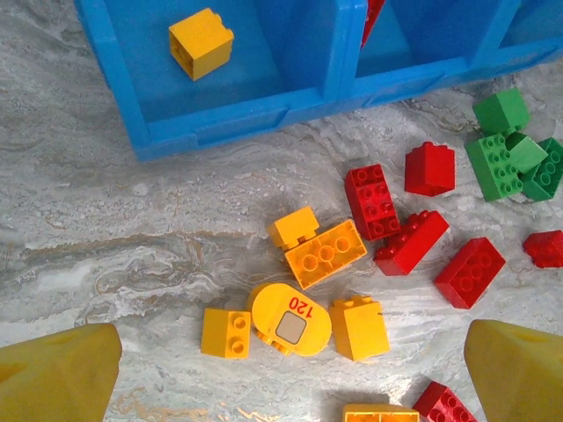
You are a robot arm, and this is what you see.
From the camera, which is not to the left of the other, the red lego at <464, 280> or the orange-yellow lego at <358, 324>? Answer in JSON. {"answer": "the red lego"}
Poking the red lego at <464, 280> so it drifts toward the orange-yellow lego at <358, 324>: right or left side, as the camera sees it? Answer in JSON. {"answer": "right"}
